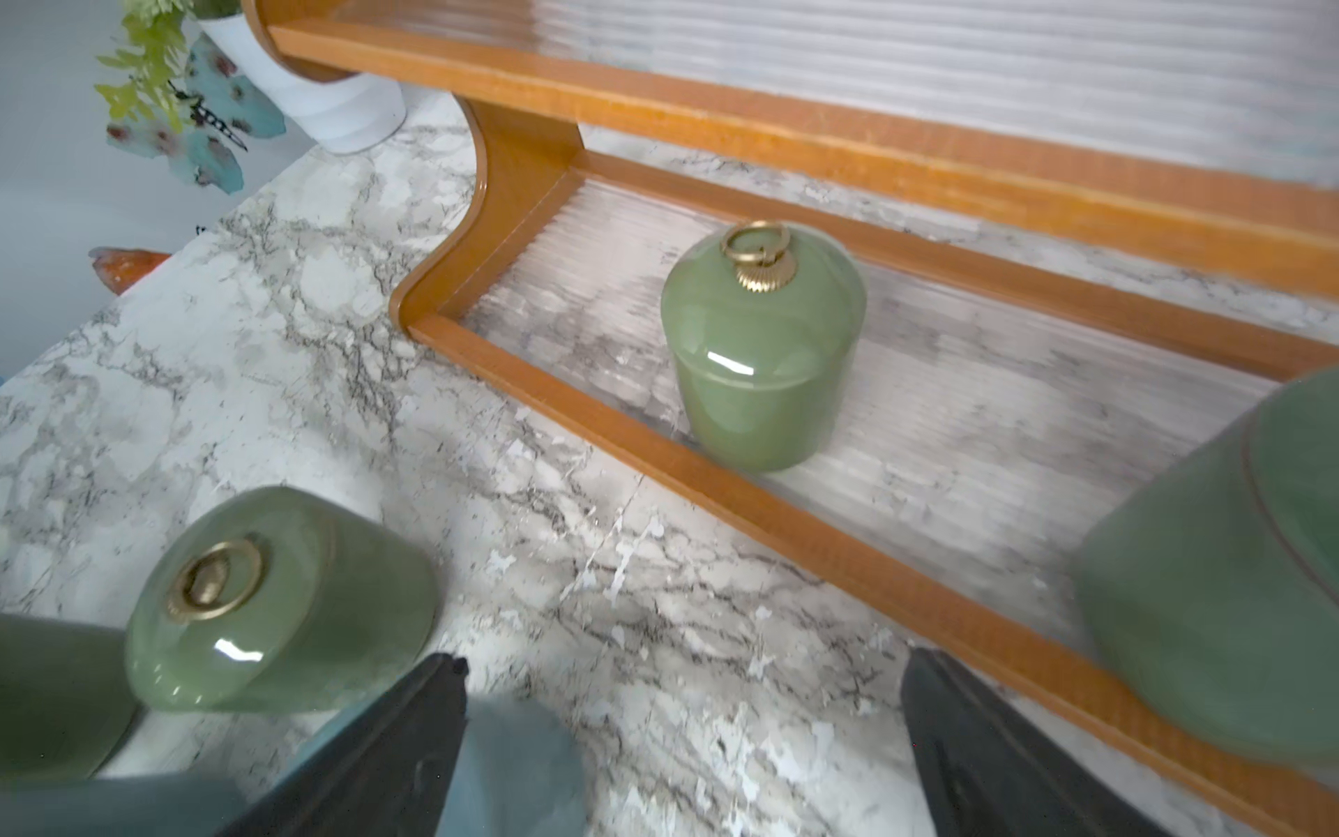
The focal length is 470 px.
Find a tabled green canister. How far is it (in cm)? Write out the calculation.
Location: (764, 289)
Opposite edges: (661, 316), (848, 368)
Size in the image = sqrt((848 - 661)**2 + (368 - 316)**2) = 194 px
Physical size ~ 6.9 cm
Depth = focal length * physical size / size in the image = 470 * 6.9 / 194 = 16.7 cm
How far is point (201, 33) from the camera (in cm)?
44.4
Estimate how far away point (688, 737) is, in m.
0.188
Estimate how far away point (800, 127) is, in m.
0.105
